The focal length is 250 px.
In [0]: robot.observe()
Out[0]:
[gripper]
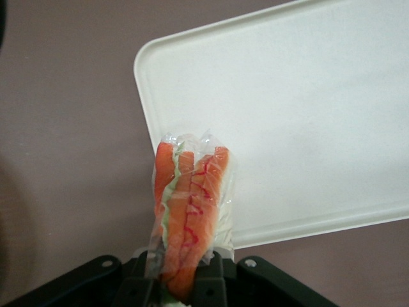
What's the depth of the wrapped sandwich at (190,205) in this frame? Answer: 0.138 metres
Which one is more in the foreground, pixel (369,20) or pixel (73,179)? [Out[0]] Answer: Pixel (369,20)
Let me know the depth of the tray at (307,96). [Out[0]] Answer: 0.286 metres
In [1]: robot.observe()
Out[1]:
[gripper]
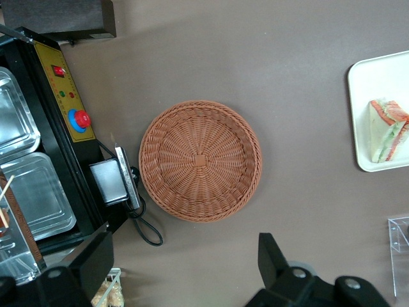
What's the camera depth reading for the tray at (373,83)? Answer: 0.574 metres
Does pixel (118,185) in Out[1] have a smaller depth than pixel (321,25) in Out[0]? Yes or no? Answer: No
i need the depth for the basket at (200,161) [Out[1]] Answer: 0.622 metres
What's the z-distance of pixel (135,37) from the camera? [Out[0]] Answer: 0.293 metres
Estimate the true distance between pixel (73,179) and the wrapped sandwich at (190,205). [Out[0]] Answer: 0.253 metres
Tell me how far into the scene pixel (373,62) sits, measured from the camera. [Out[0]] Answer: 0.276 metres
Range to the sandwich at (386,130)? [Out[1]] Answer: 0.508 metres
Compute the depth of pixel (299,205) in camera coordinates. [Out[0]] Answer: 0.306 metres
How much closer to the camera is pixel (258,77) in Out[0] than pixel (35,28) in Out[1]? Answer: 0.265 metres
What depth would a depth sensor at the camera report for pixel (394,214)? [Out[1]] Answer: 0.622 metres
